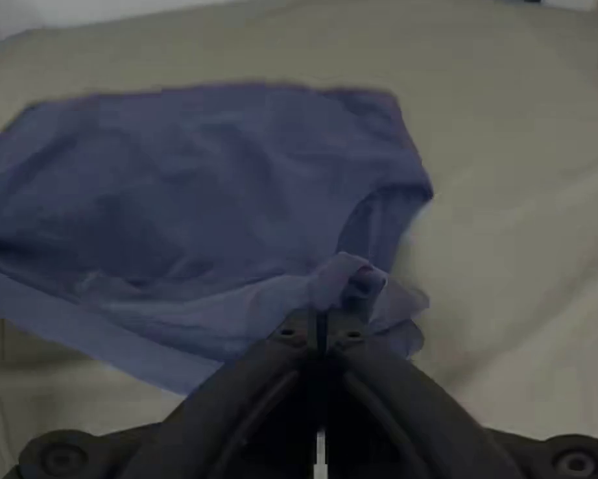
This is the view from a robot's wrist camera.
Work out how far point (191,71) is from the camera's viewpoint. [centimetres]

54.7 cm from the camera.

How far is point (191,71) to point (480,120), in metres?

Approximately 0.452 m.

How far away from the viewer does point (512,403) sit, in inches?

Roughly 8.7 in from the viewpoint.

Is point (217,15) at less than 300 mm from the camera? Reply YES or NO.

NO.

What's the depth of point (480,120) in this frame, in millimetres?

Approximately 394 mm.

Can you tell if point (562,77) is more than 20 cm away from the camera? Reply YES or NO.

YES.

